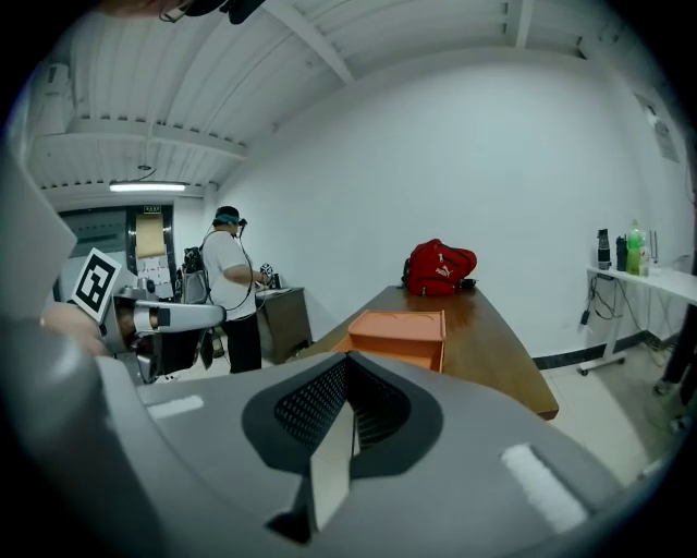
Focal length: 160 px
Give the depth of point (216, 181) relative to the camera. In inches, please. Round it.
Approx. 97 in
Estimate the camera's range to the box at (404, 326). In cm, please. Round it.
Approx. 40 cm
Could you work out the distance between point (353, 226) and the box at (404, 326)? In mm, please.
Approx. 1030 mm
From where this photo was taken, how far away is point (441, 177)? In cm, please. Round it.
Approx. 91 cm
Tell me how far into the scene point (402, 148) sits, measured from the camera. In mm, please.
Approx. 983 mm
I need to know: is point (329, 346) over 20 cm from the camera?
Yes
